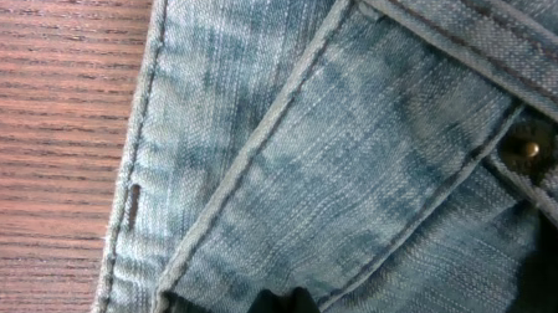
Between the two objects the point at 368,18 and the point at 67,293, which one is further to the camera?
the point at 67,293

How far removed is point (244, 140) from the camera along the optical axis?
81 mm

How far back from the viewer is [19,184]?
0.09 metres

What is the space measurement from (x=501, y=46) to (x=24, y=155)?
0.10 m

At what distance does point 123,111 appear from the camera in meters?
0.09

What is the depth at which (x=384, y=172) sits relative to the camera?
80 millimetres

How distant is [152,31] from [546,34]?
73mm

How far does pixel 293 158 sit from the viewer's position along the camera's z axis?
0.08m

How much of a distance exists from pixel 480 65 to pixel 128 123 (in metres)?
0.07

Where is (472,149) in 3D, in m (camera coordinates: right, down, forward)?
(0.038, -0.001, 0.078)

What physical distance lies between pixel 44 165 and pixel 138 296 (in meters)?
0.04

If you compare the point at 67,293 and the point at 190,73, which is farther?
the point at 67,293

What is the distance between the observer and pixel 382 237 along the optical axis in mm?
84

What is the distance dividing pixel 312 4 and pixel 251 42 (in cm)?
1.3

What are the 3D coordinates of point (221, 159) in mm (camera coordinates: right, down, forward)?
(-12, 1, 82)

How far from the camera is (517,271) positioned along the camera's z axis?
8.8 centimetres

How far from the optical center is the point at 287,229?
0.274 feet

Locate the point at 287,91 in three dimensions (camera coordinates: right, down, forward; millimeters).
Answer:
(2, -12, 77)

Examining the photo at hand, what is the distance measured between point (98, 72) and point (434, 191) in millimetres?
73

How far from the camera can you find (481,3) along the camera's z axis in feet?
0.23
